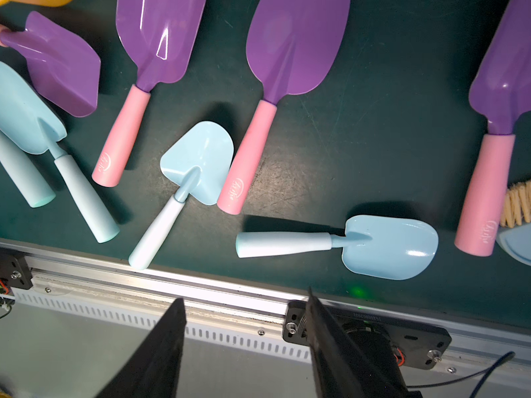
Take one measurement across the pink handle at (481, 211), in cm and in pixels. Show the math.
Physical size ≈ 9.8 cm
Endpoints: (471, 254), (499, 135)
Size in pixels = √((499 − 471)² + (254 − 135)²) = 122 px
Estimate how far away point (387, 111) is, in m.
0.195
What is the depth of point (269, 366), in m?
0.365
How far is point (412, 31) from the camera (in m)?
0.170
